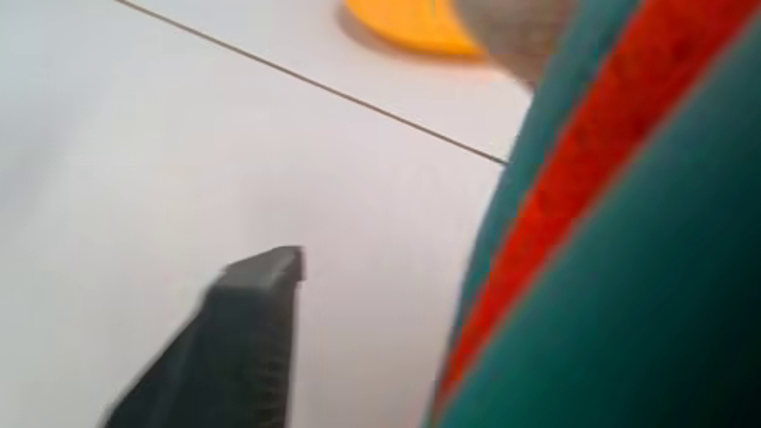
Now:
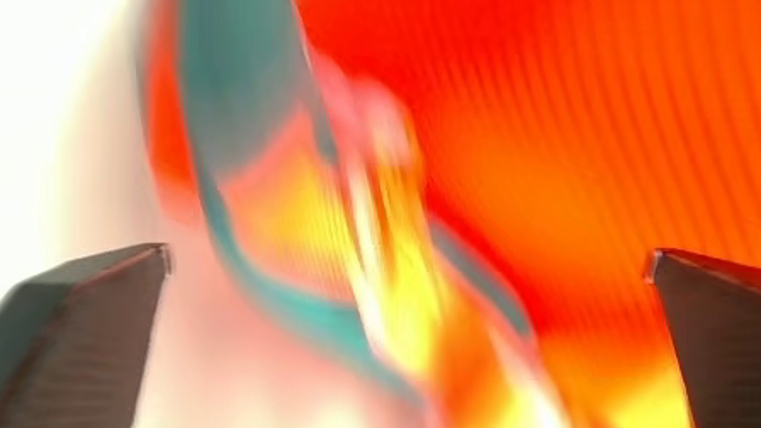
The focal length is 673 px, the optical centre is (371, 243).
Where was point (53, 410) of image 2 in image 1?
on the gripper
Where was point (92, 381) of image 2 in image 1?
on the gripper
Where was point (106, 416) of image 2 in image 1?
on the gripper
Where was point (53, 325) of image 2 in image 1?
on the gripper
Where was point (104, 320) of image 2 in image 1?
on the gripper
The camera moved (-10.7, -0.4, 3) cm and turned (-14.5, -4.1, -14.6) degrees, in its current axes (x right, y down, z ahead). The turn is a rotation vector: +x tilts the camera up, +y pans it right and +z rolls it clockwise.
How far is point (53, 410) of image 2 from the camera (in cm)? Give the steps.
Same point in image 1: it moves with the camera, so can't triangulate
Estimated depth ~ 6.7 cm
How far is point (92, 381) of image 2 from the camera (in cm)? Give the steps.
Same point in image 1: it moves with the camera, so can't triangulate
Estimated depth ~ 7.5 cm
